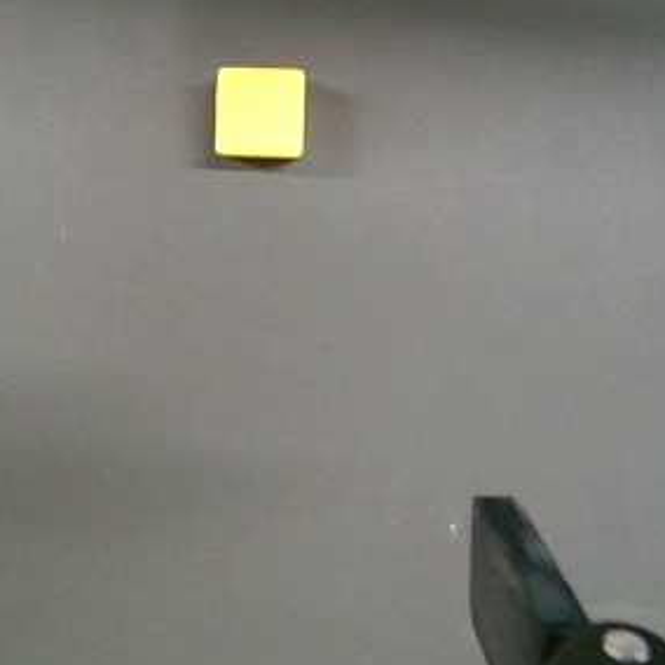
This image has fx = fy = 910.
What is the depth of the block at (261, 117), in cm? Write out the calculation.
Physical size ≈ 5.6 cm
Endpoints: (261, 66), (261, 165)
Size in the image = 165 − 66 = 99 px
Distance from the camera = focal length × physical size ÷ size in the image = 910 × 5.6 ÷ 99 = 51.5 cm
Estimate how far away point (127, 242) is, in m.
0.568
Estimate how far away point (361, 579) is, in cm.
56.8
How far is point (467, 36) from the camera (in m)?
0.557
